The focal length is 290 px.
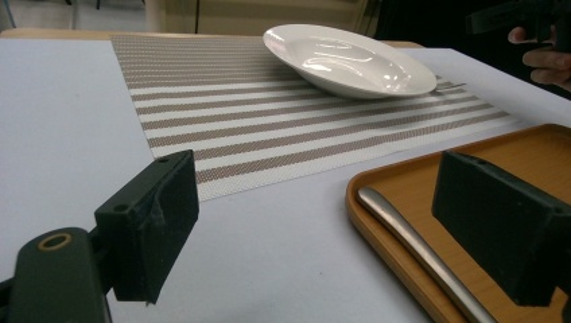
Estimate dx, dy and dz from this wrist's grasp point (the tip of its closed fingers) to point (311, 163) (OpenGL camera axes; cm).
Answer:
(1.1, 0.4, -11.6)

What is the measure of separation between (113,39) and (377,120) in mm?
320

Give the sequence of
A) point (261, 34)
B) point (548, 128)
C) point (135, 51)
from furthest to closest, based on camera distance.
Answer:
point (261, 34)
point (548, 128)
point (135, 51)

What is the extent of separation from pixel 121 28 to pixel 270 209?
272.7 cm

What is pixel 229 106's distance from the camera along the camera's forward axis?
27.2 centimetres

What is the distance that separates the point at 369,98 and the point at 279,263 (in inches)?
8.72

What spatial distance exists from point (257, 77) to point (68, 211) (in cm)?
23.7

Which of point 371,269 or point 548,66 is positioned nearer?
point 371,269

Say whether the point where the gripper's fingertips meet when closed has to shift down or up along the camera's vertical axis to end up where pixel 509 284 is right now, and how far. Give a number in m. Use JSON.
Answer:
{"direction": "down", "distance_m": 0.024}

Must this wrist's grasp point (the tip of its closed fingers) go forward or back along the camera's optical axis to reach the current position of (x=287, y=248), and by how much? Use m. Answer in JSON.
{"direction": "forward", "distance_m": 0.050}

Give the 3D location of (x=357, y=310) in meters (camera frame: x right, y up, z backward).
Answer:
(0.036, -0.073, -0.142)

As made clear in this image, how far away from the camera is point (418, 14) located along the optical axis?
1.367m

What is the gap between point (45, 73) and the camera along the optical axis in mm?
255

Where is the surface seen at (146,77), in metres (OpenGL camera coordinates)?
(-0.136, 0.082, -0.285)

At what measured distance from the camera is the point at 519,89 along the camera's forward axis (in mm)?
508

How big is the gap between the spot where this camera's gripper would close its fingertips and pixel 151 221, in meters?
0.062

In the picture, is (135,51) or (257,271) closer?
(257,271)

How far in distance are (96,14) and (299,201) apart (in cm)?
306.9

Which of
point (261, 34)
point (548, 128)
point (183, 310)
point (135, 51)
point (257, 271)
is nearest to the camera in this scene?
point (183, 310)

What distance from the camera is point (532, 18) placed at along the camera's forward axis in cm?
31.8

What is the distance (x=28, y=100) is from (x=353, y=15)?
6.373ft

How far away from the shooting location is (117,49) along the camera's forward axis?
325mm

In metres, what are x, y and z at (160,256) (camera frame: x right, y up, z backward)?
(-0.030, -0.023, -0.070)

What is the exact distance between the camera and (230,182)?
0.194 m

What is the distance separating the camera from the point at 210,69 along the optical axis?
33.0 cm

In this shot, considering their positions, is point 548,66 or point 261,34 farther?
point 261,34

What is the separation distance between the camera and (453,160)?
92 millimetres
